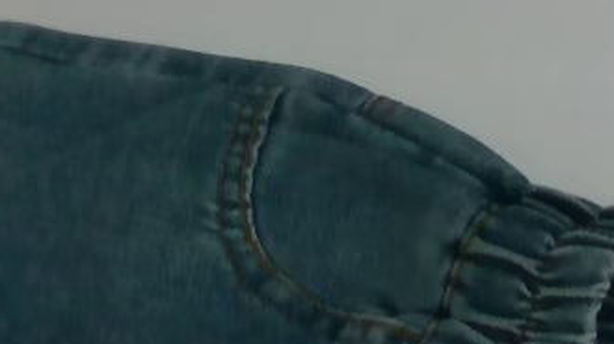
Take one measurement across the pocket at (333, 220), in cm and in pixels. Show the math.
True size: about 6.3 cm
Edge pixels: (291, 313), (378, 125)
Size in the image = sqrt((378 - 291)^2 + (313 - 125)^2) = 207 px
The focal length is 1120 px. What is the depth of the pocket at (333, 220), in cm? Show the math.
Distance from the camera = focal length * true size / size in the image = 1120 * 6.3 / 207 = 34.1 cm
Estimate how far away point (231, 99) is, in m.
0.360
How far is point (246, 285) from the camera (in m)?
0.322
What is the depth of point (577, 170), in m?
0.339
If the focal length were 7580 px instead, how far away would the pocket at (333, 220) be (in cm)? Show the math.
Distance from the camera = focal length * true size / size in the image = 7580 * 6.3 / 207 = 230.7 cm
